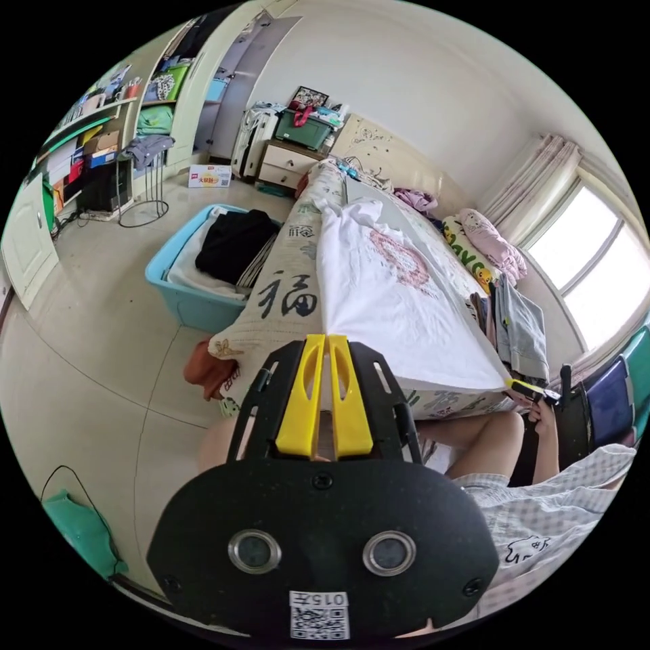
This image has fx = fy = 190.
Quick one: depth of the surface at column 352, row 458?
5.9cm

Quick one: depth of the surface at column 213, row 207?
66.0cm

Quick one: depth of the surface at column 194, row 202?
102.7cm

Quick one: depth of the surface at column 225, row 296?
50.3cm

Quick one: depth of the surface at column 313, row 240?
41.9cm

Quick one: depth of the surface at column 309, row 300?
30.1cm

